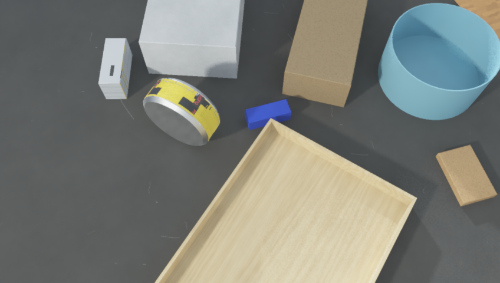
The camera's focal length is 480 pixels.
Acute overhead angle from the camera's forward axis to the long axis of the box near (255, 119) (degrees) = 73 degrees
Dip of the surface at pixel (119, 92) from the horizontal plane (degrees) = 90 degrees
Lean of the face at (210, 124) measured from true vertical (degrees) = 16 degrees
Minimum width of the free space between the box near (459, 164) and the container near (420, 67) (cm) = 4 centimeters
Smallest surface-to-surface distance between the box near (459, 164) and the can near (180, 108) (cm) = 26 centimeters
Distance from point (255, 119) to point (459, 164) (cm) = 24 centimeters
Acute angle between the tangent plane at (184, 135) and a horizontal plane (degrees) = 90 degrees
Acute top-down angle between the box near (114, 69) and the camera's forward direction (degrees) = 1 degree
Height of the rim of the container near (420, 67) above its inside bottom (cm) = 6 centimeters
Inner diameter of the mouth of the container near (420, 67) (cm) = 12 centimeters
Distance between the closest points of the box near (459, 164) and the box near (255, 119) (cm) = 18 centimeters
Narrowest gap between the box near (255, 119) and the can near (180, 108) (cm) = 4 centimeters
